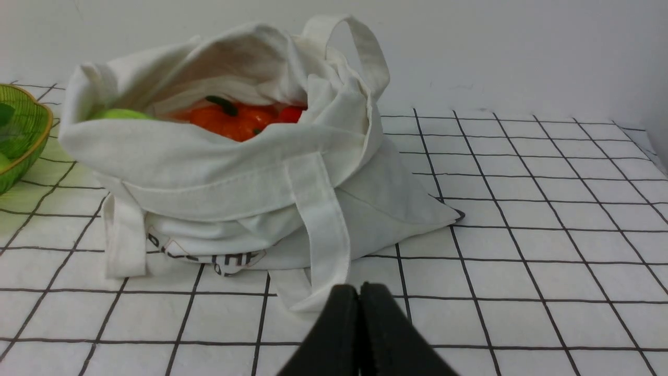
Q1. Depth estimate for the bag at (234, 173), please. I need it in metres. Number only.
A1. 0.27

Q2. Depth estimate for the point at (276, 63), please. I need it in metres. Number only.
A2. 0.38

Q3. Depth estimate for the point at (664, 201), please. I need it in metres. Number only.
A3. 0.45

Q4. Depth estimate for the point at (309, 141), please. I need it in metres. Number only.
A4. 0.28

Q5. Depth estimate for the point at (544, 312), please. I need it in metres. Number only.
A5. 0.32

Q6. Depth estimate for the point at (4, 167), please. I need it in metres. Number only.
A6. 0.36

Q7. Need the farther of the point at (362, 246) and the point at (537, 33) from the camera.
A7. point at (537, 33)

